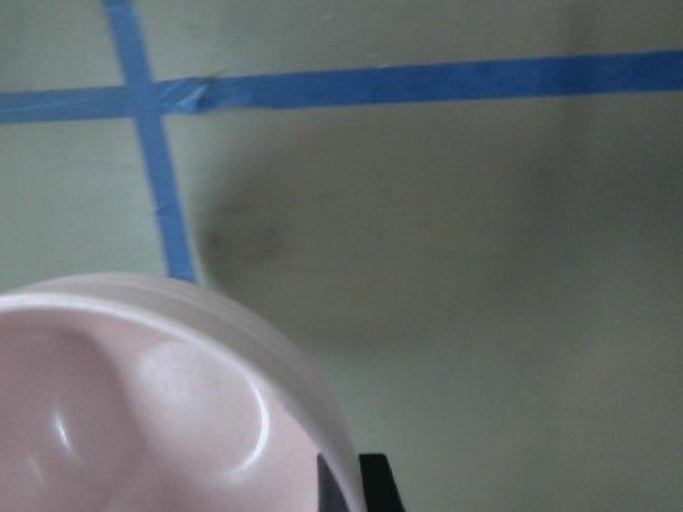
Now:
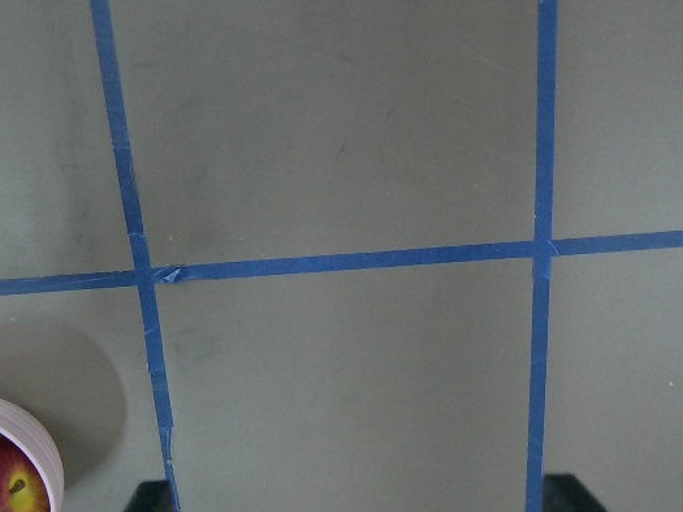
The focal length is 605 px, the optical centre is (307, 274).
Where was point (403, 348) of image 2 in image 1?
out of view
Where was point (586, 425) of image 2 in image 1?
out of view
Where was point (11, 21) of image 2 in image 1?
out of view
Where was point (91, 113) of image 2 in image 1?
out of view
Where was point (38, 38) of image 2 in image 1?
out of view
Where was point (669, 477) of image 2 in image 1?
out of view
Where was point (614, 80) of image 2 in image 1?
out of view
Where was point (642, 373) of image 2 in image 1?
out of view
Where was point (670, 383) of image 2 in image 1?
out of view
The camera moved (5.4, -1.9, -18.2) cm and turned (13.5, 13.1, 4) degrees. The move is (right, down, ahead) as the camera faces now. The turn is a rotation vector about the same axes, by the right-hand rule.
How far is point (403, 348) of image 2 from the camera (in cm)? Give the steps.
Match in image 1: out of view, so can't triangulate
Depth ≈ 36.7 cm
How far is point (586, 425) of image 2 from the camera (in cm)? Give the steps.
Match in image 1: out of view, so can't triangulate
Depth ≈ 38.0 cm
